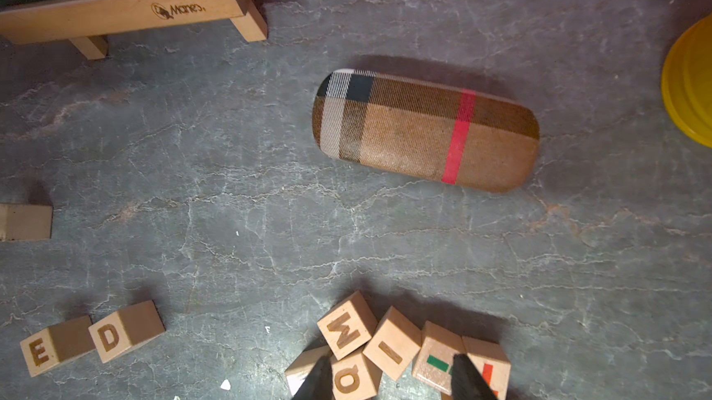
To grasp the brown case near (417,128), the jaws have to slide right.
The brown case near (417,128) appears at a camera distance of 187 millimetres.
Relative to the gripper's fingertips, the wooden stand near (82,19) is positioned 224 millimetres to the left, 118 millimetres up and 173 millimetres forward.
The fingertips would come level with the light-wood cube near (132,326) after a forward move of 101 millimetres.
To be in line with the light-wood cube near (132,326), the fingertips should slide 211 millimetres to the left.
